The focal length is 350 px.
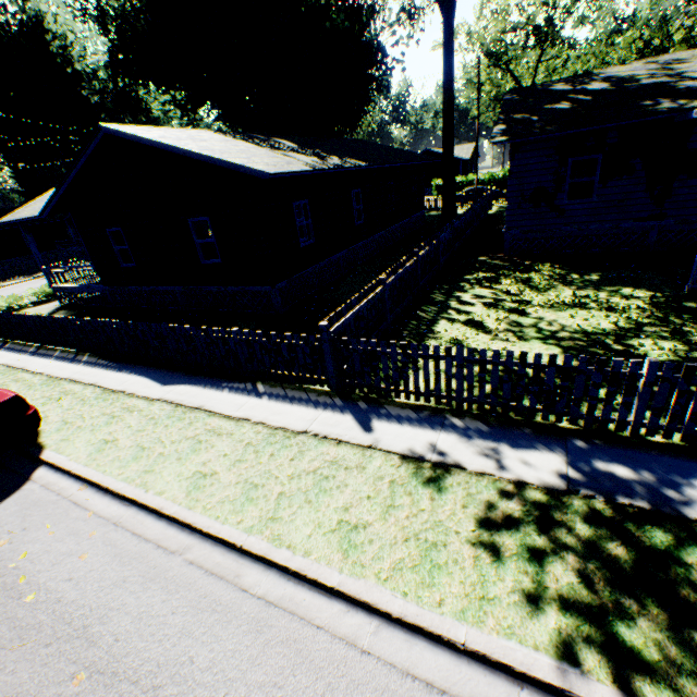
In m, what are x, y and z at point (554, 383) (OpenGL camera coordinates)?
(3.94, -0.68, -6.65)

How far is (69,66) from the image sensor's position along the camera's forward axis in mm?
52625

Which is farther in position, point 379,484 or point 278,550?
point 379,484

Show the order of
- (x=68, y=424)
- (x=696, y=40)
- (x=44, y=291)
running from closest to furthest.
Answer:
(x=68, y=424) → (x=44, y=291) → (x=696, y=40)

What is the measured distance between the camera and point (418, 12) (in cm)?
2225

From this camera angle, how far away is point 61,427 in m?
7.47

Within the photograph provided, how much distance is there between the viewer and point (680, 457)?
4.65m

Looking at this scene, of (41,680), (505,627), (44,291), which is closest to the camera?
(505,627)

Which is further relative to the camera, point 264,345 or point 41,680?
point 264,345

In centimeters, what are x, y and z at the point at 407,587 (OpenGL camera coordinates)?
(62, -251, -366)

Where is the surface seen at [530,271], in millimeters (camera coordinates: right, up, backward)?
(6862, 2888, -13109)

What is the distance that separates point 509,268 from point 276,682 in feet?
46.6

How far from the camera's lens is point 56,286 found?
1839cm

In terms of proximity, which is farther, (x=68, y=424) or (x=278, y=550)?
(x=68, y=424)

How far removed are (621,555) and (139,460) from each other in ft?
22.9

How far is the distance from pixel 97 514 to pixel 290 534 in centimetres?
320

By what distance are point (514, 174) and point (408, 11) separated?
16101 millimetres

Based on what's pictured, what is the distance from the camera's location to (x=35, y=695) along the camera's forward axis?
3.34 metres

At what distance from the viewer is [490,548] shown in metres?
3.91

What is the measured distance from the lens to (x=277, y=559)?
413 cm

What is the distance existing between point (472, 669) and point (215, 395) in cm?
649

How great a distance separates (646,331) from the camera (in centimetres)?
795

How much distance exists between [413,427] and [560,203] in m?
12.9
